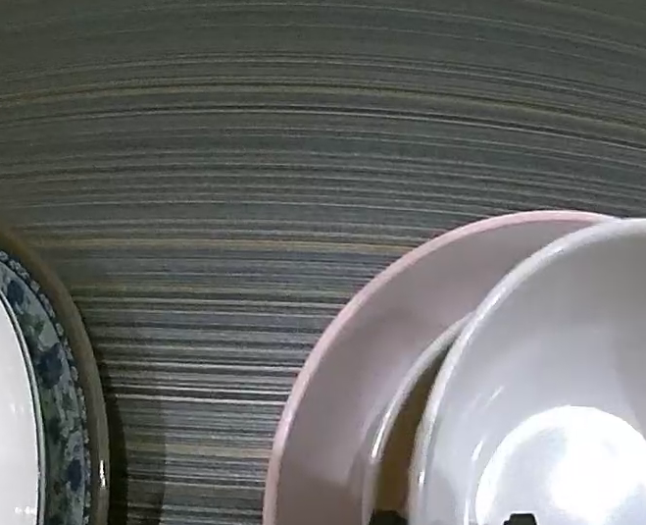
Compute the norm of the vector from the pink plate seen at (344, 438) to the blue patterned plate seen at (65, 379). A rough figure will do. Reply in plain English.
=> From the pink plate seen at (344, 438) to the blue patterned plate seen at (65, 379) it is 110 mm.
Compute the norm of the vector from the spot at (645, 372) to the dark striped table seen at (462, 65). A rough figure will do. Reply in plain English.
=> From the spot at (645, 372) to the dark striped table seen at (462, 65) it is 176 mm.
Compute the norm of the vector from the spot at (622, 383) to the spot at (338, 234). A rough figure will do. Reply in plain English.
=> From the spot at (622, 383) to the spot at (338, 234) it is 125 mm.
